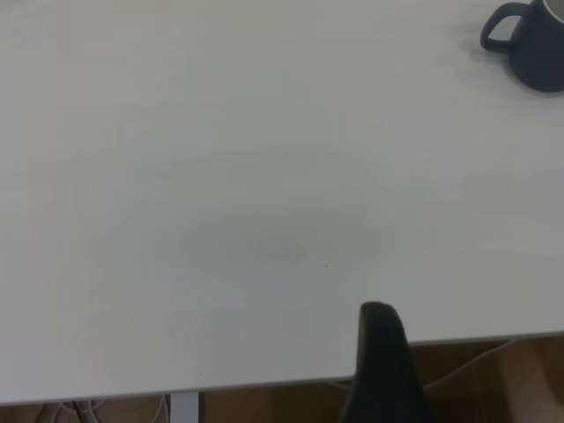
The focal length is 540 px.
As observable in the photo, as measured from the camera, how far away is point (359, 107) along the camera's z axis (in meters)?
0.556

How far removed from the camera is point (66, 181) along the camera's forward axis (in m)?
0.524

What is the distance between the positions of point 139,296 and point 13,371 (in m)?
0.116

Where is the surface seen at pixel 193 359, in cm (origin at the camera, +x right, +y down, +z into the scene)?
(-7.9, 11.9, 45.5)

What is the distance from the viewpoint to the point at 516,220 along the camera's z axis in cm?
50.4

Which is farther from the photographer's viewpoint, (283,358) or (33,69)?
(33,69)

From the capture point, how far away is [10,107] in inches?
22.03

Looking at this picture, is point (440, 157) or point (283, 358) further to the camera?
point (440, 157)

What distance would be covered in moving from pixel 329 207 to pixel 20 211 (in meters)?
0.290

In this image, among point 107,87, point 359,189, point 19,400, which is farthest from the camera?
point 107,87

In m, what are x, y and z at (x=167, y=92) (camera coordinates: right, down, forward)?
(-0.125, -0.131, 0.565)

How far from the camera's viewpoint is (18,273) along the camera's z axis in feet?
1.597

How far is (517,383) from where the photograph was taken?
125.5 cm

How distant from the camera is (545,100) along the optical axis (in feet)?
1.828

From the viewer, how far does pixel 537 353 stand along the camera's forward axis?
1279 millimetres

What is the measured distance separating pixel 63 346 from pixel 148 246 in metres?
0.110

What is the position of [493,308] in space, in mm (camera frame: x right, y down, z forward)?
(177, 79, 471)

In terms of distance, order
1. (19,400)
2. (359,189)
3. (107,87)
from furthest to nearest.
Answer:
(107,87) → (359,189) → (19,400)

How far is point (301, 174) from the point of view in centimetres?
52.5

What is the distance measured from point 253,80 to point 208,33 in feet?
0.270

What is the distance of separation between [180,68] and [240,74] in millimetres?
64

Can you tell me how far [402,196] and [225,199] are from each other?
0.169 metres

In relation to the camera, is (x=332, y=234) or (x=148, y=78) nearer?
(x=332, y=234)
